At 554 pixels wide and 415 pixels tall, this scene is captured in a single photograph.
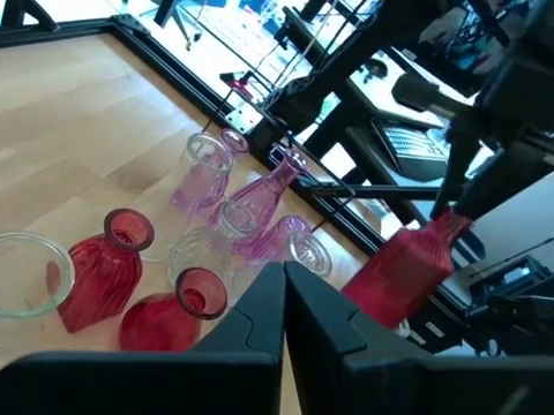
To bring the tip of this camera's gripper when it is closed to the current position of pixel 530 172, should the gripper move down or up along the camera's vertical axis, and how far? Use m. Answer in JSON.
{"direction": "up", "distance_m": 0.048}

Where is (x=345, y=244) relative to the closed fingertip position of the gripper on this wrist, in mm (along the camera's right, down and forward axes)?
(134, 55, 650)

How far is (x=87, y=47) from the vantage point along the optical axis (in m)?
0.622

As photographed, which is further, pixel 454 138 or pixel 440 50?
pixel 440 50

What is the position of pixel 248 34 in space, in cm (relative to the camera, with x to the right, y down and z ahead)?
(-23.3, -139.2, 298.5)

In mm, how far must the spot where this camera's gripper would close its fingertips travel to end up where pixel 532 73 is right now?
256

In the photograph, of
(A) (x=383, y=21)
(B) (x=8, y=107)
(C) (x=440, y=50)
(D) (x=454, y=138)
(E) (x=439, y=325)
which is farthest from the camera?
(C) (x=440, y=50)

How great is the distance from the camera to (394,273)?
1.139 feet

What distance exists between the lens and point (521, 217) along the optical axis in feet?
10.345

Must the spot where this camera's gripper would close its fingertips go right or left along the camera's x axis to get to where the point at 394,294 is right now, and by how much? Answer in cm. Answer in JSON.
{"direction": "right", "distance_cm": 10.5}

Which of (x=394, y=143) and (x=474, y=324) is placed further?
(x=394, y=143)

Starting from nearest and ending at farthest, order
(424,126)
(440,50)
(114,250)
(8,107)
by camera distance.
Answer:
1. (114,250)
2. (8,107)
3. (440,50)
4. (424,126)

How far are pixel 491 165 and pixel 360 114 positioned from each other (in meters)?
0.758

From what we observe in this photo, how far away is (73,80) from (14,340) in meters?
0.420

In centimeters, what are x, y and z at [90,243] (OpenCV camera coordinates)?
(-14.2, 2.8, 27.2)

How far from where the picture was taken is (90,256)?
26.9 centimetres

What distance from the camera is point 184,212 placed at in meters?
0.473

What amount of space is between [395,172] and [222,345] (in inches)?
40.24

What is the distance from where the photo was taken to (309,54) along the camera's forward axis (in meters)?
1.117

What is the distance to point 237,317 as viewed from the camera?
0.069 metres

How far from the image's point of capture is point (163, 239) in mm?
427

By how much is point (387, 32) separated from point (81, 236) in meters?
0.497

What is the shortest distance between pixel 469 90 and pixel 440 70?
151mm

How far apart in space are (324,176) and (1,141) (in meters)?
0.625

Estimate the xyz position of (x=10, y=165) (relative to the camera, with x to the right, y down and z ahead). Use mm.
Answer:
(-302, -48, 396)

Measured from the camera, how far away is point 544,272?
296.3cm
